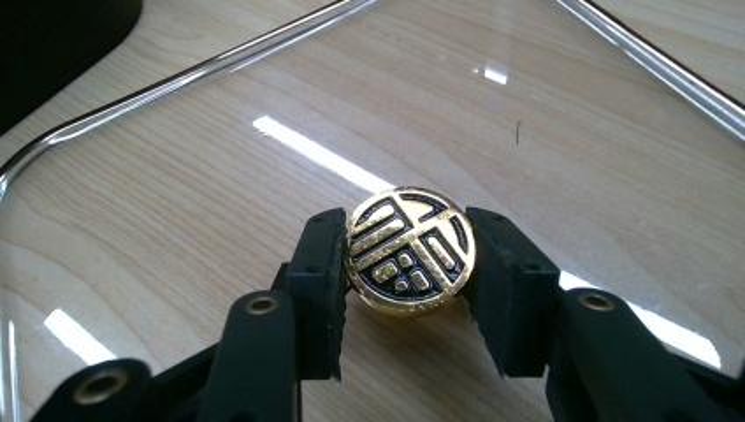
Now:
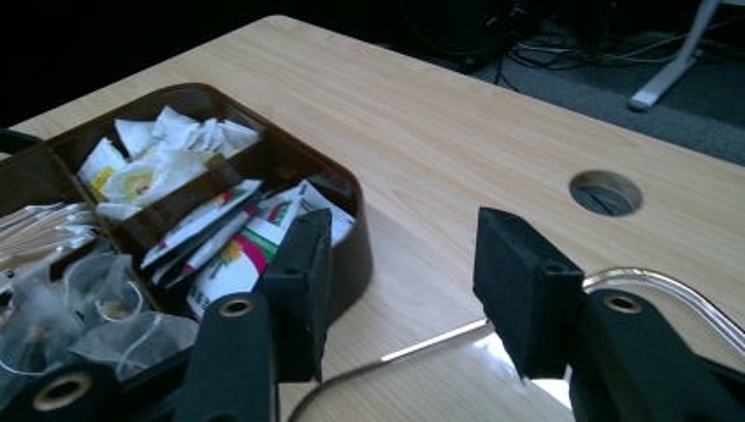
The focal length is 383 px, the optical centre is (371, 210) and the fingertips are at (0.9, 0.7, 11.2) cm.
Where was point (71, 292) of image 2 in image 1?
out of view
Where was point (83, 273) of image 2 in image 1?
out of view
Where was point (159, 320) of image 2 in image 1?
out of view
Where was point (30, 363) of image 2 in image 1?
out of view
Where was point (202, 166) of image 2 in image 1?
out of view
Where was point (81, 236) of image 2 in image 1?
out of view
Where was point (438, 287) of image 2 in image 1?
[227, 17]
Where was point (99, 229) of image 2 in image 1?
out of view
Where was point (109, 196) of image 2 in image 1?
out of view
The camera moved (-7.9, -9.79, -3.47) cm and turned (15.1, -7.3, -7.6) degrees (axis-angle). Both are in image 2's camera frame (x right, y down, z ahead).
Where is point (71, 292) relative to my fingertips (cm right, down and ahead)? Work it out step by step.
In image 1: out of view, so can't triangulate
Depth: about 20.2 cm
Right of the camera: about -16.0 cm
Down from the camera: about 4.4 cm
From the fingertips = (right, down, depth) - fingertips = (-16.0, 4.4, 20.2) - (0.9, 0.7, 11.2) = (-16.9, 3.7, 9.0) cm
Between the fingers? no
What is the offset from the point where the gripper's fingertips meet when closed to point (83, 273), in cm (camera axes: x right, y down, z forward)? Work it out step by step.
In image 1: out of view, so can't triangulate
Depth: about 20.8 cm
Right of the camera: about -15.8 cm
Down from the camera: about 3.4 cm
From the fingertips = (right, down, depth) - fingertips = (-15.8, 3.4, 20.8) - (0.9, 0.7, 11.2) = (-16.7, 2.7, 9.6) cm
Between the fingers? no
